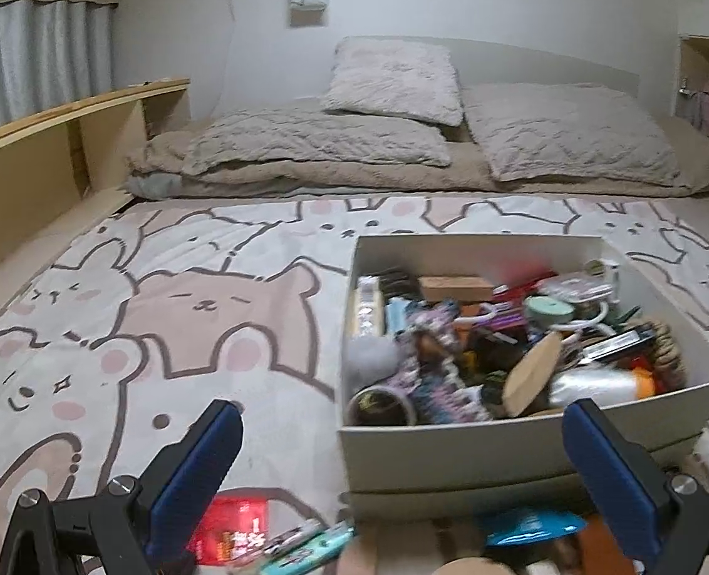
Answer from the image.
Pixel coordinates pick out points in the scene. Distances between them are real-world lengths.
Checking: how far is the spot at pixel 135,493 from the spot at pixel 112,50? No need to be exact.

The distance of the spot at pixel 135,493 from the spot at pixel 112,50 is about 163 cm.

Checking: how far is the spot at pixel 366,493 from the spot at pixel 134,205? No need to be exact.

The distance of the spot at pixel 366,493 from the spot at pixel 134,205 is about 96 cm.

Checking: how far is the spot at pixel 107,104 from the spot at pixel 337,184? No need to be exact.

The distance of the spot at pixel 107,104 from the spot at pixel 337,184 is about 63 cm.

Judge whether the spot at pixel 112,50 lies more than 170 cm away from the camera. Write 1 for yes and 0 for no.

0

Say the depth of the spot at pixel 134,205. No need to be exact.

The distance from the camera to the spot at pixel 134,205 is 89 cm.

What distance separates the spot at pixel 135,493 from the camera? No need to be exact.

The distance between the lens and the spot at pixel 135,493 is 7 cm.

